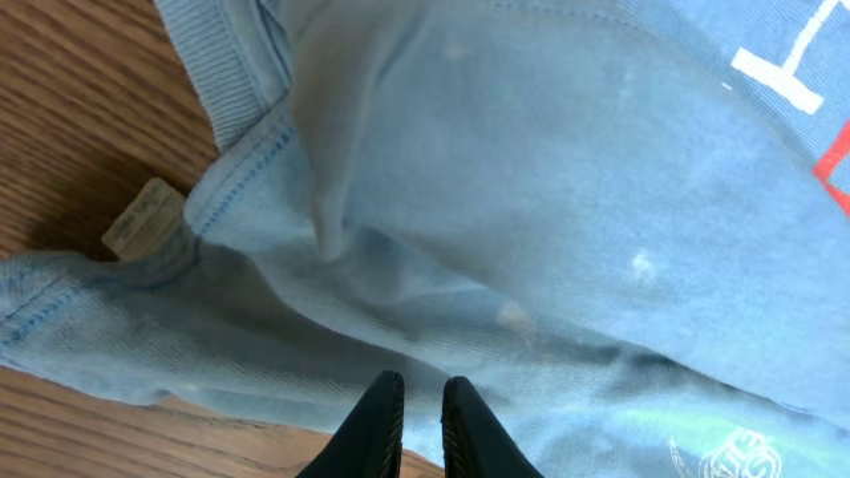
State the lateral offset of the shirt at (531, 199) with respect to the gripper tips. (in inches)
right 1
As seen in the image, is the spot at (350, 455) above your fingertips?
no
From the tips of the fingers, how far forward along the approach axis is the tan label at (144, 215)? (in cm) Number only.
4
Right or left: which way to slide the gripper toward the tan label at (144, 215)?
left
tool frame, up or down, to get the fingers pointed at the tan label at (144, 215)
up
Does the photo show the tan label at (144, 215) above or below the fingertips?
above
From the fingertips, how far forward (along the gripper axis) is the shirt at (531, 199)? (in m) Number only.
0.04
